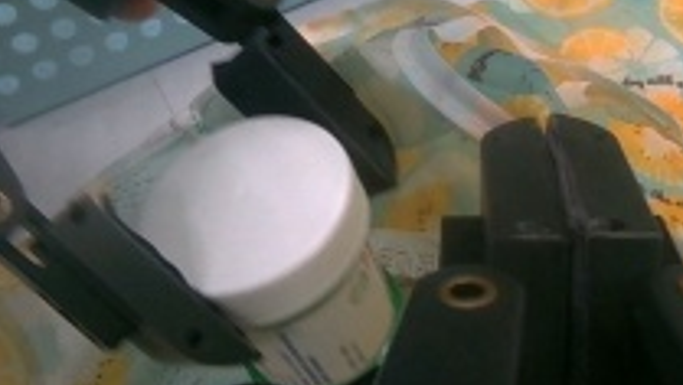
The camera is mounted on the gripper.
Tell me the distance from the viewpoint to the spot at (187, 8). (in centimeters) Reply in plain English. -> The spot at (187, 8) lies at roughly 15.2 cm from the camera.
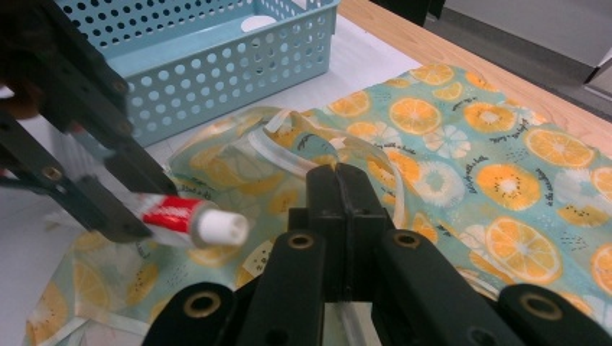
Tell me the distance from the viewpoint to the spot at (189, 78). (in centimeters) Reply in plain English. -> The spot at (189, 78) lies at roughly 28.3 cm from the camera.
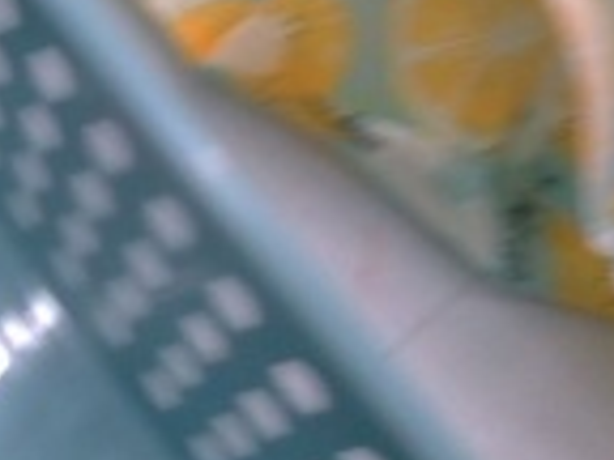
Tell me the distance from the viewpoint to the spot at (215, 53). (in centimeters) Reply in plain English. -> The spot at (215, 53) lies at roughly 22.2 cm from the camera.
